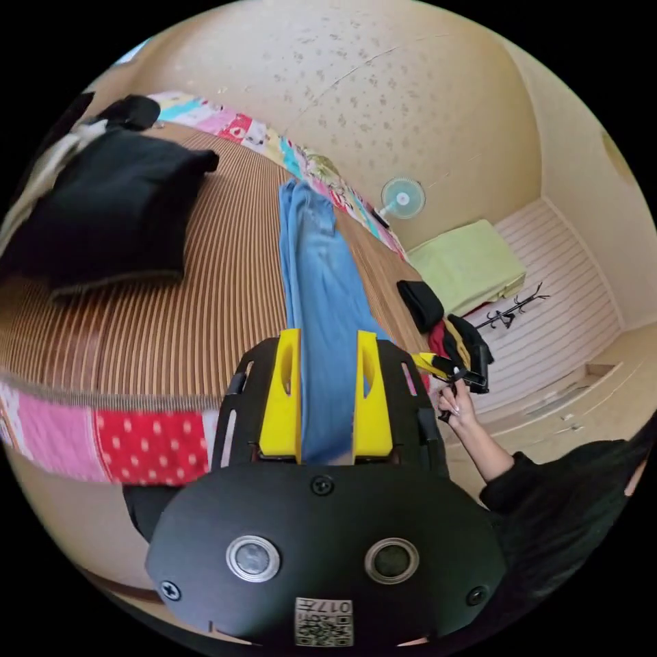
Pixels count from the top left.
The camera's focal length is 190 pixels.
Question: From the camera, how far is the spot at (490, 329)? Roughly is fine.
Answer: 201 centimetres.

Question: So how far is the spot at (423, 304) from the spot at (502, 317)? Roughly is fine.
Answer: 200 centimetres.

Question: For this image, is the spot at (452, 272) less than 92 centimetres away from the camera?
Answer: Nope.

